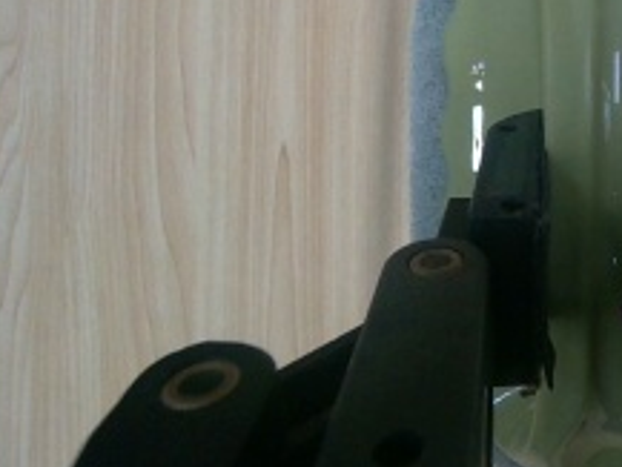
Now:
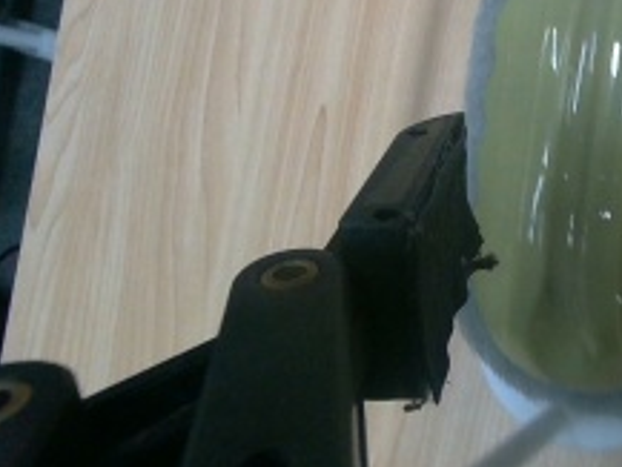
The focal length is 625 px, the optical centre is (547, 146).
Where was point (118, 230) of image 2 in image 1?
[88, 302]
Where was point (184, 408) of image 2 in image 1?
on the gripper
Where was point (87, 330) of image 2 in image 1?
[72, 412]
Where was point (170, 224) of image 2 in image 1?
[141, 291]
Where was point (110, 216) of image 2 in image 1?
[76, 287]
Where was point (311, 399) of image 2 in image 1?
on the gripper
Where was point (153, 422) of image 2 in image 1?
on the gripper
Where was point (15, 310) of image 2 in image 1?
out of view
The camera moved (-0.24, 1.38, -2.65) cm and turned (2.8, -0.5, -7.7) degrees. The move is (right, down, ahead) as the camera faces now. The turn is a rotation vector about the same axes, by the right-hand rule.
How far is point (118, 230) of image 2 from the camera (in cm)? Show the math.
Match in image 1: (88, 302)
Lens distortion: too large to triangulate
Depth by eye ≈ 29.6 cm
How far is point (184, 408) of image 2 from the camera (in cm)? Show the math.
Match in image 1: it moves with the camera, so can't triangulate
Depth by eye ≈ 6.6 cm
